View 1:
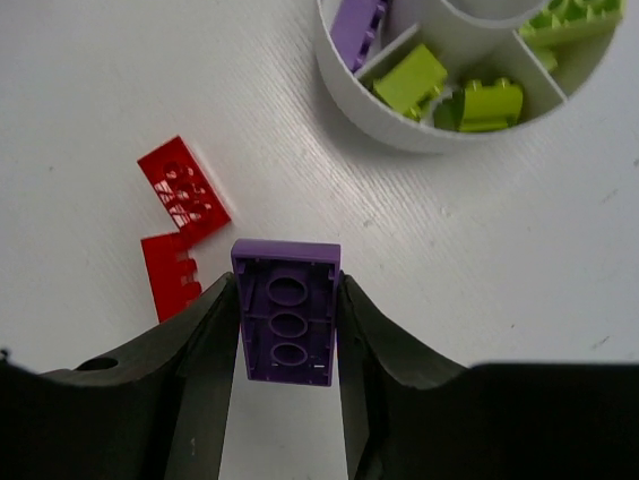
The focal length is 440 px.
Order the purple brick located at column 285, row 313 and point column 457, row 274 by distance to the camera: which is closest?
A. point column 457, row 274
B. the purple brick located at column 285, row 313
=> B.
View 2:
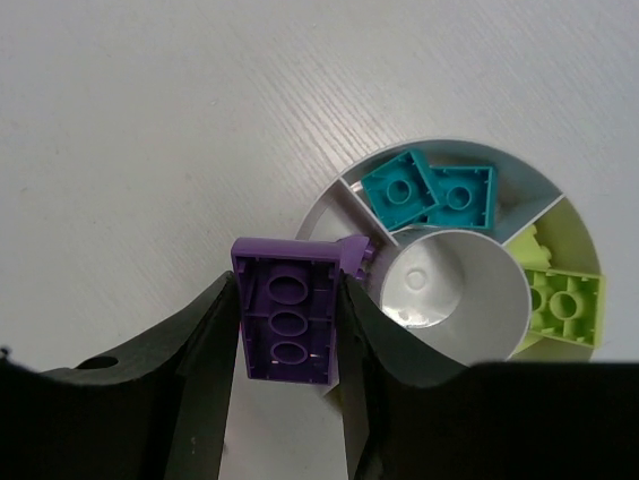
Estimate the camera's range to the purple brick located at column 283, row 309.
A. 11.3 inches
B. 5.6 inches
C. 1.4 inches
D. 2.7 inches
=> B.
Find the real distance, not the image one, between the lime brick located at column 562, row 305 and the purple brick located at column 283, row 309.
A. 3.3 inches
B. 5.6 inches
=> B.
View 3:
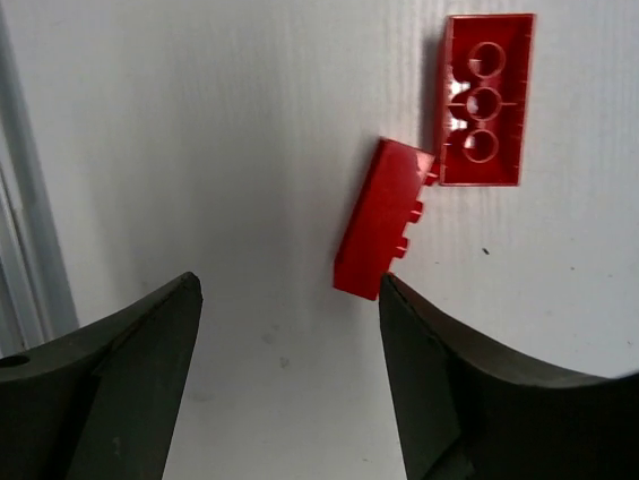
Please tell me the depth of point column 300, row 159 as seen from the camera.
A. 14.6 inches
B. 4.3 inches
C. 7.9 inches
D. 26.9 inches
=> C.
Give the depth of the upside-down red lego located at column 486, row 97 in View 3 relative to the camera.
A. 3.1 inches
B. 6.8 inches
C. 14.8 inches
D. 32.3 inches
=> B.
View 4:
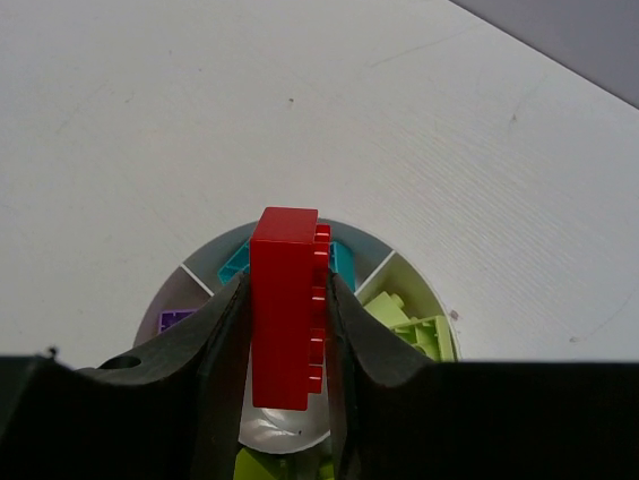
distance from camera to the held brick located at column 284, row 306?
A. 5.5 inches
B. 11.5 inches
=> A.
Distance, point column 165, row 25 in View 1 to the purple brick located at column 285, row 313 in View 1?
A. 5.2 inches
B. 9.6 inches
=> B.
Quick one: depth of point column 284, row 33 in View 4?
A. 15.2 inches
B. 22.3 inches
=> A.
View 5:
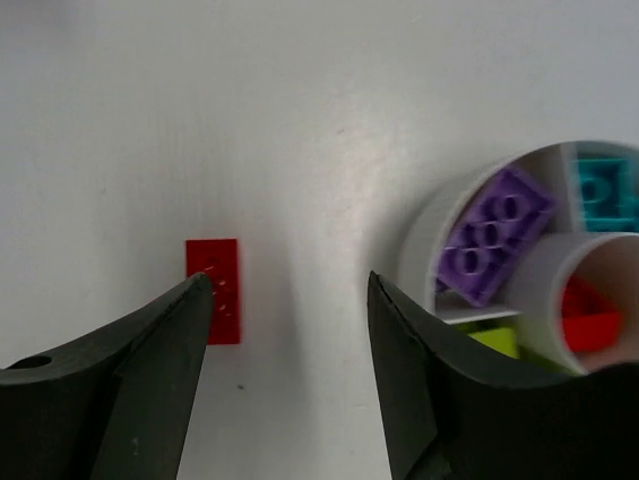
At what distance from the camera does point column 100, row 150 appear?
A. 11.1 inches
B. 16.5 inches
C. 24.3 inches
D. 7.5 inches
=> A.
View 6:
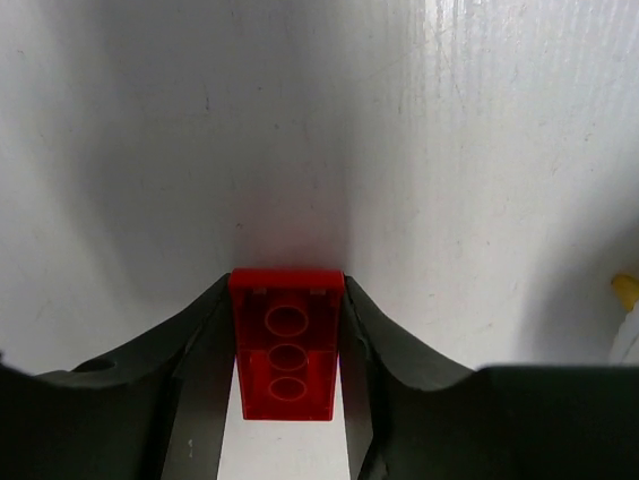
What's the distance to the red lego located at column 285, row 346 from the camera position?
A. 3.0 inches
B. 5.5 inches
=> B.
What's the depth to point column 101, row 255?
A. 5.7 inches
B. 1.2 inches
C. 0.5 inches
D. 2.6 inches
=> A.
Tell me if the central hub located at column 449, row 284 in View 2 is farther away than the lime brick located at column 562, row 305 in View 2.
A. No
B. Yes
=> B.
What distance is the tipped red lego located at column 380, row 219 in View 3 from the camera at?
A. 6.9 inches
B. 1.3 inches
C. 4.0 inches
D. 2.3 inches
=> A.
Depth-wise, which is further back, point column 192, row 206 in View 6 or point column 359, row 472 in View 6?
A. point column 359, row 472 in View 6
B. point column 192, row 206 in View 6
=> B.
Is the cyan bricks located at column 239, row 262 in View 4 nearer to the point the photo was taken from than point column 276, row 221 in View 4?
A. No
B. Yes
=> A.
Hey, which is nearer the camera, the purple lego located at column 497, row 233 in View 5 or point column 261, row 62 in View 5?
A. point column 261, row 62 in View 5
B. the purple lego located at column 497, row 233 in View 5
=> B.
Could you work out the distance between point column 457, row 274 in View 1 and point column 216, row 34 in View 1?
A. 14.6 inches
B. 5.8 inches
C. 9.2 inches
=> C.
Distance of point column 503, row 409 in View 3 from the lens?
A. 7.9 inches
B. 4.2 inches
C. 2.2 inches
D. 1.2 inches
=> C.
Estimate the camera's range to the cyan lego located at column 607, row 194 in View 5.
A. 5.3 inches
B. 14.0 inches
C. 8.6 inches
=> C.
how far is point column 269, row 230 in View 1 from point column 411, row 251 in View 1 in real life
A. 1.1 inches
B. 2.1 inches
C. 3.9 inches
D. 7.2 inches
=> C.
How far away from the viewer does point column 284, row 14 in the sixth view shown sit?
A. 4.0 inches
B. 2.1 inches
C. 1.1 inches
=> A.
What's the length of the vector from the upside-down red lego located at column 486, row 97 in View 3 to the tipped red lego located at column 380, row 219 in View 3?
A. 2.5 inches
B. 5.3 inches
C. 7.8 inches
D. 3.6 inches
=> A.
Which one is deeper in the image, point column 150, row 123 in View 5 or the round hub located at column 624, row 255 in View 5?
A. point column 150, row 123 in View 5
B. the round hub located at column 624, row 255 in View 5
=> A.
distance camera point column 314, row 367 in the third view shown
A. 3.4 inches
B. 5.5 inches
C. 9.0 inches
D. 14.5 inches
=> C.
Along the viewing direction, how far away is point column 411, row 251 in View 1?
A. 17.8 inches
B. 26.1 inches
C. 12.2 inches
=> C.
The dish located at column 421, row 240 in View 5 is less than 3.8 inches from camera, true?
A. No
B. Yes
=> A.
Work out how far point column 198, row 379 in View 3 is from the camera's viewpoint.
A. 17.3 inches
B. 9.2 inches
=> B.
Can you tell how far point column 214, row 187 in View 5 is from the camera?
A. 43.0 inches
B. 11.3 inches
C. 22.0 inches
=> B.
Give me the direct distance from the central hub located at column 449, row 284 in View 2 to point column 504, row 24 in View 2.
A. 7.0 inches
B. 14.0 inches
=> A.
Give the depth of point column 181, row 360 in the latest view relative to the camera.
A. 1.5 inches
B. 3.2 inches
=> B.
